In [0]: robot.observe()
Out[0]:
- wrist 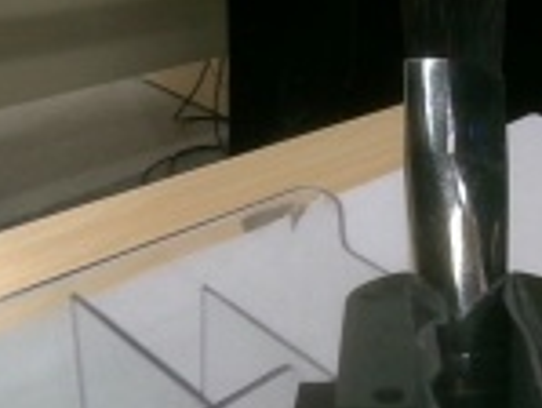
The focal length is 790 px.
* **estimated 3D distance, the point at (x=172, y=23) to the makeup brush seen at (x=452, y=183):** 180.8 centimetres.
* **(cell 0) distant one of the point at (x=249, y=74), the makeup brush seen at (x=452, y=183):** The point at (x=249, y=74).
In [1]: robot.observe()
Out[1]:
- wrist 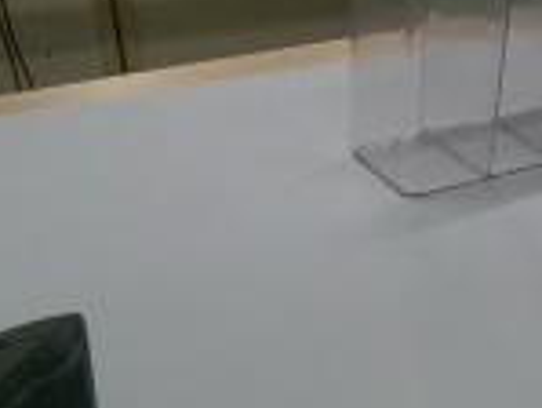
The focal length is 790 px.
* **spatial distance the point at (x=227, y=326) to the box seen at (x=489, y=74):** 15.3 centimetres.
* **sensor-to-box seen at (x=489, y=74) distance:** 32.8 centimetres.
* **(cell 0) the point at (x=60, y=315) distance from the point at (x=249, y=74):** 138.5 centimetres.
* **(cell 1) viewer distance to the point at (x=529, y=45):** 32.9 centimetres.
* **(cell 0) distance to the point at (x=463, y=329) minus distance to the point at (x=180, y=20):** -175.8 centimetres.
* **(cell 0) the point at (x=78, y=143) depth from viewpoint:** 200.4 centimetres.
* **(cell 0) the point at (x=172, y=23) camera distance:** 183.5 centimetres.
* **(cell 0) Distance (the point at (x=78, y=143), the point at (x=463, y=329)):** 198.2 centimetres.
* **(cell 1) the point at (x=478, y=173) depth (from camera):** 34.9 centimetres.
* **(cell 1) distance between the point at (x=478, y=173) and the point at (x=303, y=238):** 8.9 centimetres.
